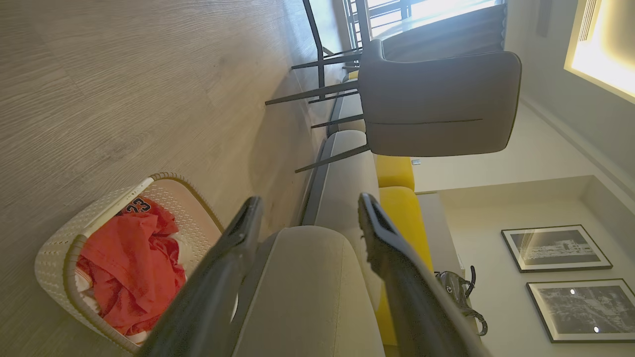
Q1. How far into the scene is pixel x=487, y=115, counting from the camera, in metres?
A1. 0.863 m

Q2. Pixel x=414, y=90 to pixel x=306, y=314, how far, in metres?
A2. 0.833 m

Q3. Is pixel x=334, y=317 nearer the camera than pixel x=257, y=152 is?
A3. yes

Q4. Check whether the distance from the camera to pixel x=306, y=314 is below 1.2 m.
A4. yes

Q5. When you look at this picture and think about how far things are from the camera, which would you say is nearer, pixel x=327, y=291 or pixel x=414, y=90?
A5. pixel x=327, y=291

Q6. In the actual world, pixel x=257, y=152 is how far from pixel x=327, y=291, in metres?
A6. 0.573 m

